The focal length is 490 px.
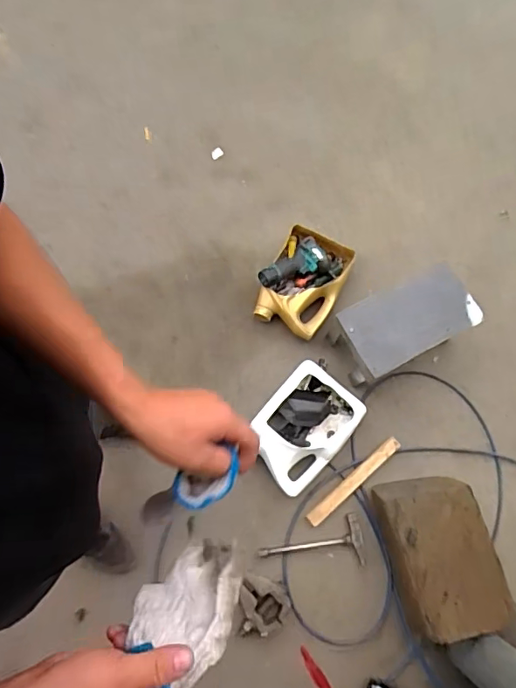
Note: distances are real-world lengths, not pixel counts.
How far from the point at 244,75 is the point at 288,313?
2.992 feet

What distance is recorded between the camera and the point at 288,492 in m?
1.296

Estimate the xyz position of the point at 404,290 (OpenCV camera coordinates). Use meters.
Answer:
(0.368, -0.144, 1.258)

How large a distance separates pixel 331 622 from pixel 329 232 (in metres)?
1.066

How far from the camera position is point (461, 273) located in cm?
152.0

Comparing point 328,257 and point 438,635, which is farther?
point 328,257

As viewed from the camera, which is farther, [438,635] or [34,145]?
[34,145]

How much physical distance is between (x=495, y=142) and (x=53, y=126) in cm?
164.8

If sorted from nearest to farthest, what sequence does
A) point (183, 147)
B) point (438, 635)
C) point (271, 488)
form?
point (438, 635) → point (271, 488) → point (183, 147)

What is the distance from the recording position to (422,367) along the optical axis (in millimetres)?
1442

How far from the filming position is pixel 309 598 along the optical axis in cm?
130.1

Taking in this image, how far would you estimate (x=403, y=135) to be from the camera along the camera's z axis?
1.571 metres

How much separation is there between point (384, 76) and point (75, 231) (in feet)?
3.637

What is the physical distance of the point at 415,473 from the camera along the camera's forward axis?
4.523ft

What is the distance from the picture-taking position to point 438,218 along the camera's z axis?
1525mm

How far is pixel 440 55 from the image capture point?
1.468 metres

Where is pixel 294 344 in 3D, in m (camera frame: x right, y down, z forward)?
(0.100, -0.008, 1.409)

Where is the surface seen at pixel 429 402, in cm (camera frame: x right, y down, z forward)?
(46.8, 14.9, 140.7)

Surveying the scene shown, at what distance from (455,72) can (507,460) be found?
1.150 metres

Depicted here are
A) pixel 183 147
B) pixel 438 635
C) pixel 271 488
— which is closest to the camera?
pixel 438 635

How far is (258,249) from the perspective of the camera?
4.751 feet

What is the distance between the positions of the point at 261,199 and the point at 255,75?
50.2 centimetres
